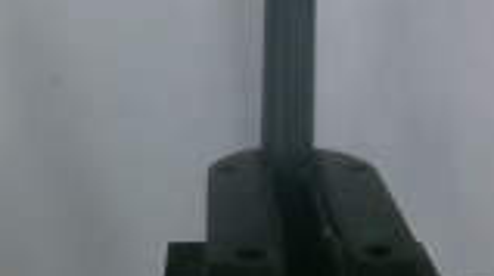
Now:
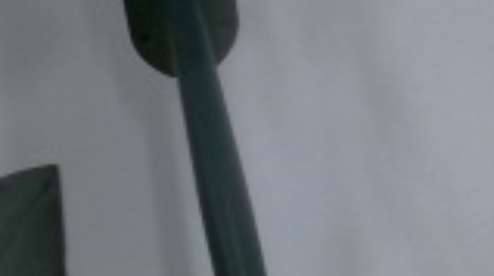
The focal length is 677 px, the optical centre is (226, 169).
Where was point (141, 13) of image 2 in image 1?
moved
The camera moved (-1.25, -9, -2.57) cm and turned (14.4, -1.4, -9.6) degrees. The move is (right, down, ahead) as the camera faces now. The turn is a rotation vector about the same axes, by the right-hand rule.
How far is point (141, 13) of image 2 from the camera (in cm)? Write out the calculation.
Same point in image 1: it moved, so can't triangulate
Estimated depth: about 14.0 cm
